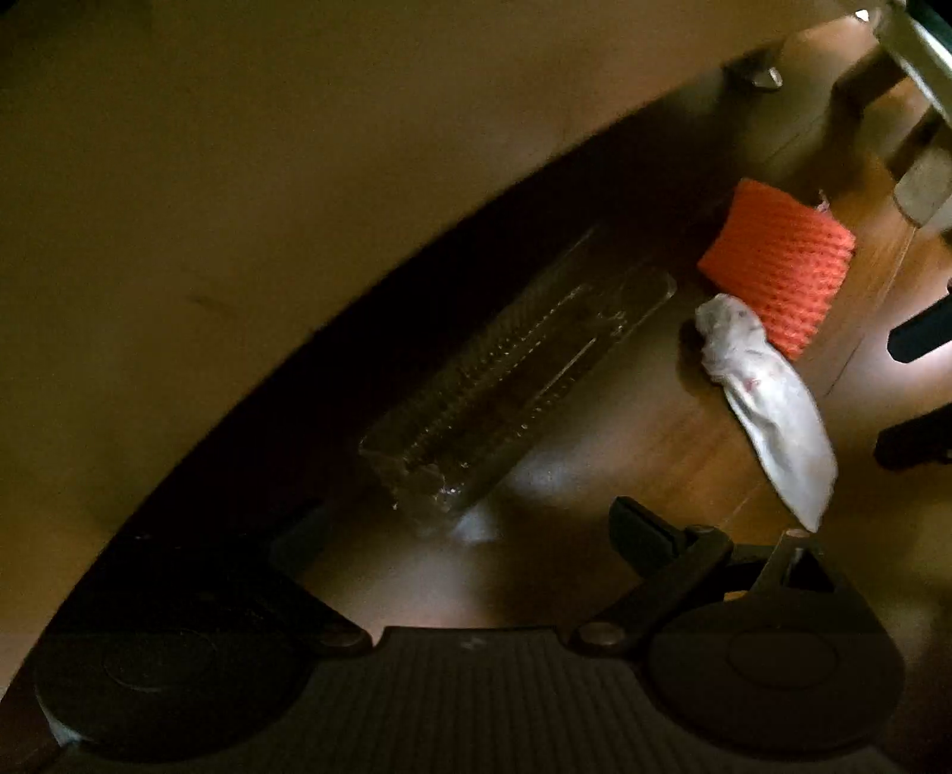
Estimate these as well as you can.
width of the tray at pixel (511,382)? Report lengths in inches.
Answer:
About 2.2 inches.
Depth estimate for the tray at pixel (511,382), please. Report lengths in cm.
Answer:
About 23.8 centimeters.
